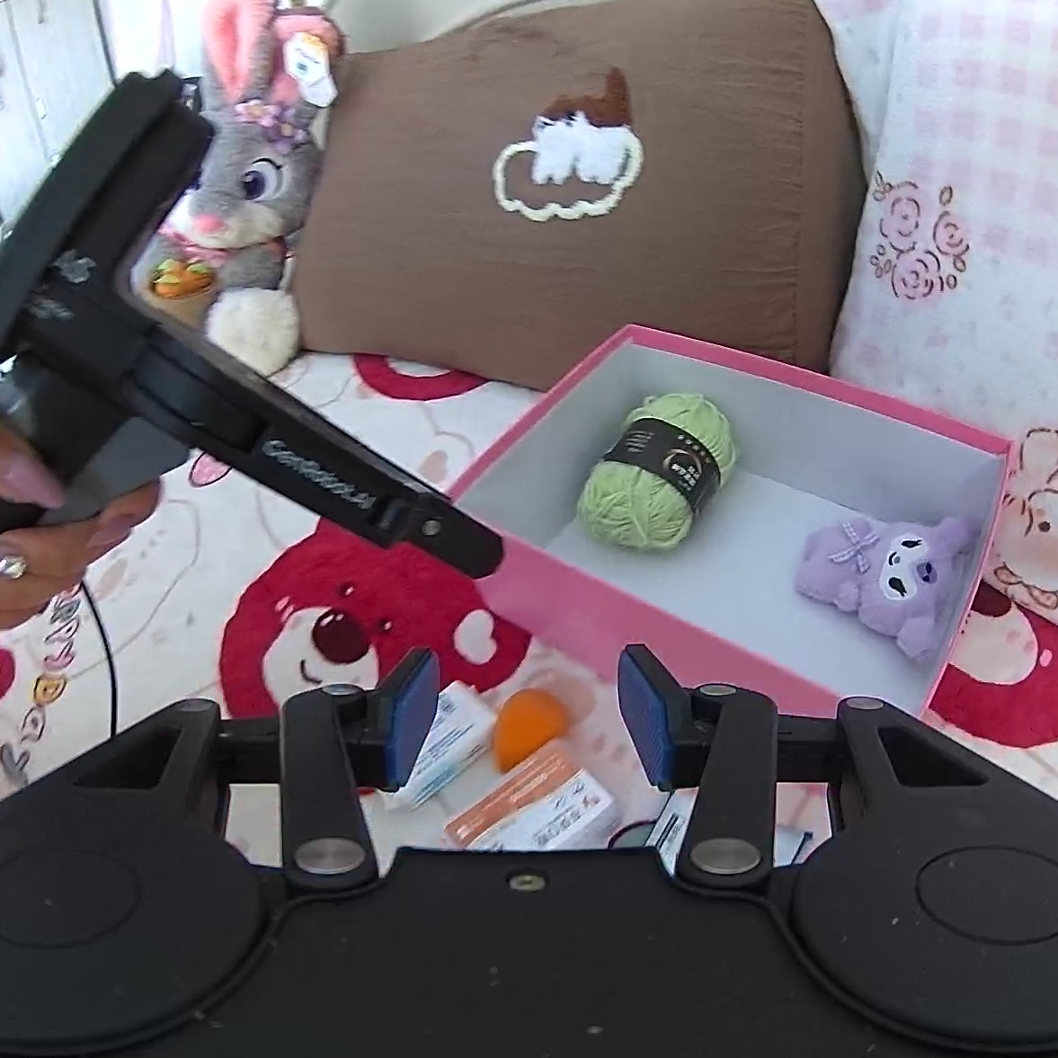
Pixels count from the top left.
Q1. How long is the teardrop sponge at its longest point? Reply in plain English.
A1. 49 mm or so.

